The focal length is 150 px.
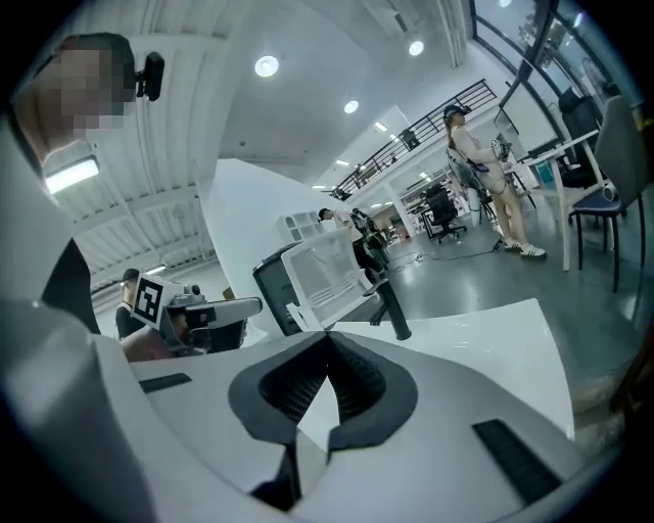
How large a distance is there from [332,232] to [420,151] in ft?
18.145

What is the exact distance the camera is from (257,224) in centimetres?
265.1

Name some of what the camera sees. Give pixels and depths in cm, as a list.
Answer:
- faucet [390,305]: 38.6 cm

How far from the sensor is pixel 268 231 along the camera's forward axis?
276.1 centimetres

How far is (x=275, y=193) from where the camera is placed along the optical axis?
3.198m

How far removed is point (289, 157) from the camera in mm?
5832

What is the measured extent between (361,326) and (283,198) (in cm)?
334.4

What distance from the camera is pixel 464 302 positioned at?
0.978 meters

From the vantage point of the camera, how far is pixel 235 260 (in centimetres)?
154.9

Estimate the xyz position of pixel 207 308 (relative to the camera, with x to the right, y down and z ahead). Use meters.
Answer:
(-0.158, 0.070, 0.169)

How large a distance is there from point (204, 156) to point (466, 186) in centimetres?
266.9

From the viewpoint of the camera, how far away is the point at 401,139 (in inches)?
178.92

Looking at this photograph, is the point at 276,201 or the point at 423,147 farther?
the point at 423,147

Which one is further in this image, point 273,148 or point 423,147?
point 273,148

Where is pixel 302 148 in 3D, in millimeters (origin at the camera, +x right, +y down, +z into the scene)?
(-1027, -4415, 5586)

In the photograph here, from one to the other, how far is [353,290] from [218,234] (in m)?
1.547

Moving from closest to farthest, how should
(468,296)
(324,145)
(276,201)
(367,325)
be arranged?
(367,325)
(468,296)
(276,201)
(324,145)

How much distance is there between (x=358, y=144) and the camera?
5815 millimetres
